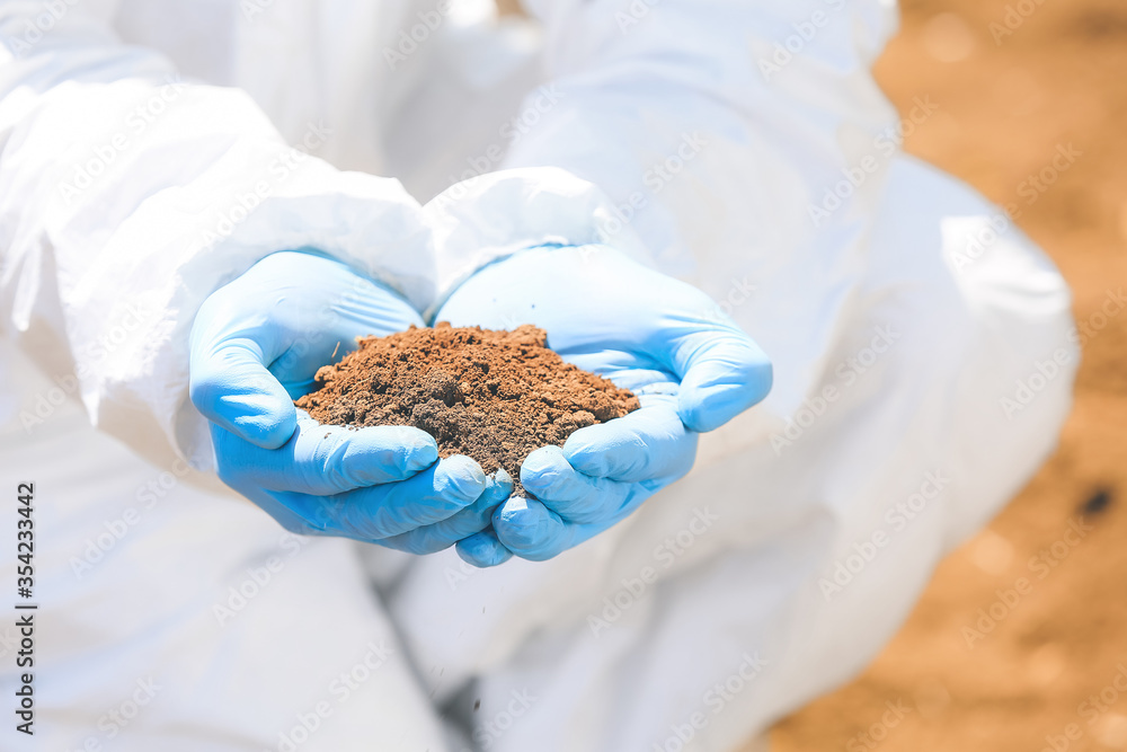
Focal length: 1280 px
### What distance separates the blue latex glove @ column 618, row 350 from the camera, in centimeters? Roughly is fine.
I'd say 46 centimeters.

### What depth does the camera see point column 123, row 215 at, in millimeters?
470 millimeters.

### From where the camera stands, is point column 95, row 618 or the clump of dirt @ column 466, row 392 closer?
That's the clump of dirt @ column 466, row 392.

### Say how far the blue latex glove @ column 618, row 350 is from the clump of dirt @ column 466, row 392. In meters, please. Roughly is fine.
Around 0.07 meters.

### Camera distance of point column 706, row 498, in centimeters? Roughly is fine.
I'd say 54 centimeters.

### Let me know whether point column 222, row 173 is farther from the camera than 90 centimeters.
no

